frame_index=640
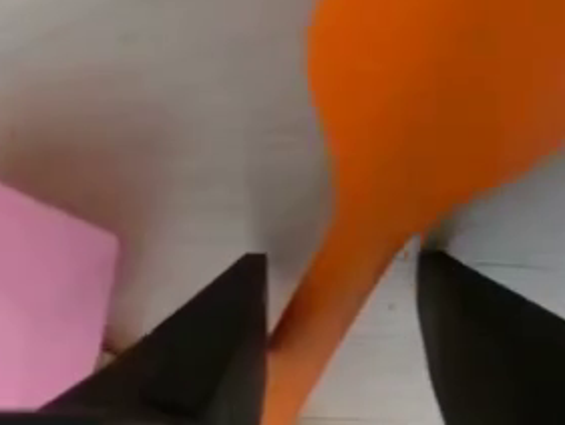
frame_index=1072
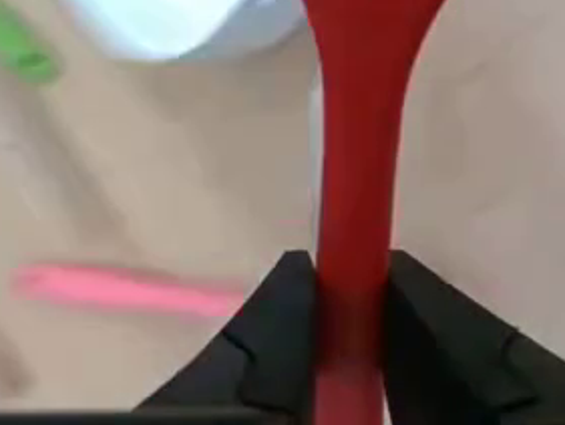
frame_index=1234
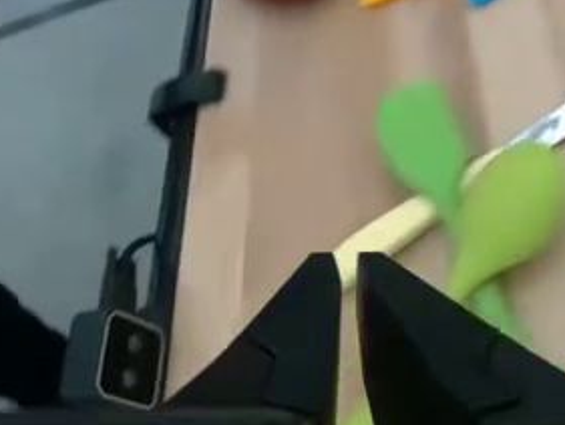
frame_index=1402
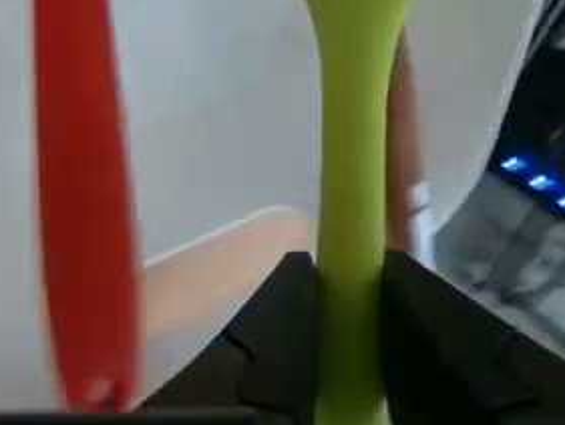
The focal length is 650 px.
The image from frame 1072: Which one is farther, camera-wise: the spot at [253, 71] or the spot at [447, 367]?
spot at [253, 71]
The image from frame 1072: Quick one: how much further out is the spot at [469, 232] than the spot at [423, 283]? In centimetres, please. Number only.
15.6
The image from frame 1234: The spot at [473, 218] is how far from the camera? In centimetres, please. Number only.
28.0
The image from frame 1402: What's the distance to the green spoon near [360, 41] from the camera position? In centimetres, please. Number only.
9.5
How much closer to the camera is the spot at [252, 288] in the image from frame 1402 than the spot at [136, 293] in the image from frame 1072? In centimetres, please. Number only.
11.9
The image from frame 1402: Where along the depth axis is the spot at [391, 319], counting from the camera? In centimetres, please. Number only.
8.9
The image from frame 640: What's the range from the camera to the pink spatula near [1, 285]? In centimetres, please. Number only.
10.3
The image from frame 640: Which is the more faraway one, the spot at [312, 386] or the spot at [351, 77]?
spot at [312, 386]
